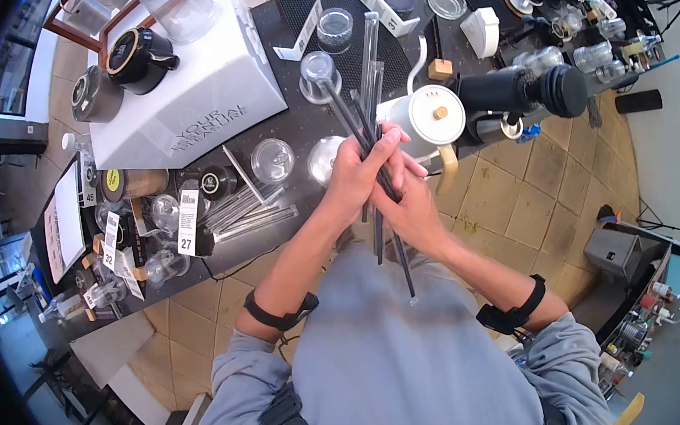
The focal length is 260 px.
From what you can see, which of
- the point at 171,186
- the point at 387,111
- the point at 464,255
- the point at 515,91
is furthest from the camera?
the point at 171,186

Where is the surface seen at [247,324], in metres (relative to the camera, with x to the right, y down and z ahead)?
(-0.136, 0.161, 0.336)

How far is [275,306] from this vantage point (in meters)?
0.34

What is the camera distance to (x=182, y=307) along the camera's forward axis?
1504 millimetres

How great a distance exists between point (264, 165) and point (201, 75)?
1.068 feet

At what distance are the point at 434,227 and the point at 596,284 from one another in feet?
9.87

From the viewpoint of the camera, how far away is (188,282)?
62.5 centimetres

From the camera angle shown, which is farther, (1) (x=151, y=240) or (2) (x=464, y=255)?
(1) (x=151, y=240)

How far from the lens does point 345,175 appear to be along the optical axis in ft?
0.95

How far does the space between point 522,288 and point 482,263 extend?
0.269ft

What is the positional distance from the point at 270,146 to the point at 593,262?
2.64m

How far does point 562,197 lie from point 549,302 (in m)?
1.99

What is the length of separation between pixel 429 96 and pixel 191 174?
0.56 metres

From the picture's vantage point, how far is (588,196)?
5.083ft

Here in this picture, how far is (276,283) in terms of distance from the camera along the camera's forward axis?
33.5 cm

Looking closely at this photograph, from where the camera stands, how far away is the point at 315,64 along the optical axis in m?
0.44

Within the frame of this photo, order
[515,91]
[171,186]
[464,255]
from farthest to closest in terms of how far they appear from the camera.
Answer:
1. [171,186]
2. [515,91]
3. [464,255]

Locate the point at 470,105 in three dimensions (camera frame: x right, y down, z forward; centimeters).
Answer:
(29.8, -24.8, 51.5)

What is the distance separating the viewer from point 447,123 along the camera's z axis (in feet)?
1.29

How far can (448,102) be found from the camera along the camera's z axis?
389 mm

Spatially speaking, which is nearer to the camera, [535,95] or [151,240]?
[535,95]

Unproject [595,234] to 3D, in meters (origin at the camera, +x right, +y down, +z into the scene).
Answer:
(2.342, 0.252, 1.547)
